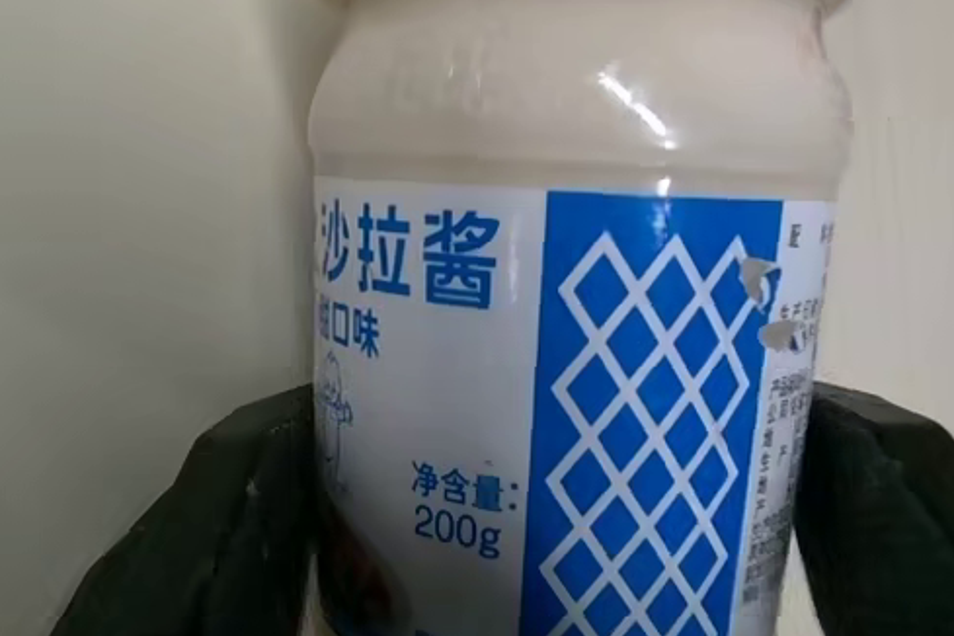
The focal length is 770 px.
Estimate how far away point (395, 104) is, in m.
0.07
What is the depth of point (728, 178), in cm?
6.4
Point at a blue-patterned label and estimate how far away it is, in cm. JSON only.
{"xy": [562, 379], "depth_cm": 6.4}
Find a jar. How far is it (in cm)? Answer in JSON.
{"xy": [580, 131], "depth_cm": 6.0}
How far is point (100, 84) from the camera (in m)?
0.08
